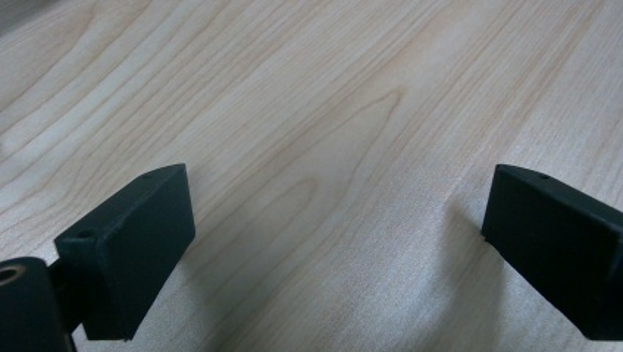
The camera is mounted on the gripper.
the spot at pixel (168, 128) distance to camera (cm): 13.5
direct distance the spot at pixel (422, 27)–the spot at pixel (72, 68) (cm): 17.0
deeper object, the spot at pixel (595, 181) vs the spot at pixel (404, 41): spot at pixel (404, 41)
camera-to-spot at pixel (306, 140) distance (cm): 13.2
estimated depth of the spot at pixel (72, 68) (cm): 14.9
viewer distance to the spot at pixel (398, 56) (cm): 15.1
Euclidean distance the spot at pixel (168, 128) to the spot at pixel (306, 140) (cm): 5.9
